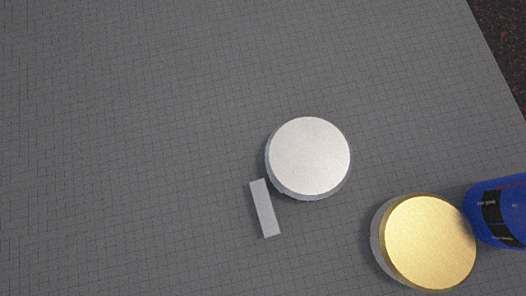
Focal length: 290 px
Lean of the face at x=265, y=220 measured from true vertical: 90°
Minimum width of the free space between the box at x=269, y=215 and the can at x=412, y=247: 3.4 inches
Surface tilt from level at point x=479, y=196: 90°
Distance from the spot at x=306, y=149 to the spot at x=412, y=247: 5.0 inches
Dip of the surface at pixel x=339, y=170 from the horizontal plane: 0°
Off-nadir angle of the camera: 15°
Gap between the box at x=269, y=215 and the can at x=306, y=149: 0.2 inches
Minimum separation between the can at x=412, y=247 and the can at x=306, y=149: 1.7 inches
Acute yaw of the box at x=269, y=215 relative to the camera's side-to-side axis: 73°
